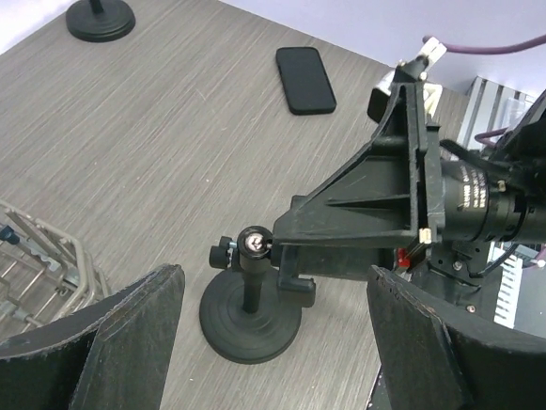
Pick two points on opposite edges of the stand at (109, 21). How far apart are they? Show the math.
Physical span ≈ 11.0 cm
Opposite edges: (66, 21), (134, 21)
Span in pixels = 134 - 66 = 68 px
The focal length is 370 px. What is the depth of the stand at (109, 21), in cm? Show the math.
Distance = focal length * physical span / span in pixels = 370 * 11.0 / 68 = 59.9 cm
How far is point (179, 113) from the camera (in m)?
0.548
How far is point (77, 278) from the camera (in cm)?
38.2
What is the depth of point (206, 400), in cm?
36.4
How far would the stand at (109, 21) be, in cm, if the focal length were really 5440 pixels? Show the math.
Distance = focal length * physical span / span in pixels = 5440 * 11.0 / 68 = 880.0 cm
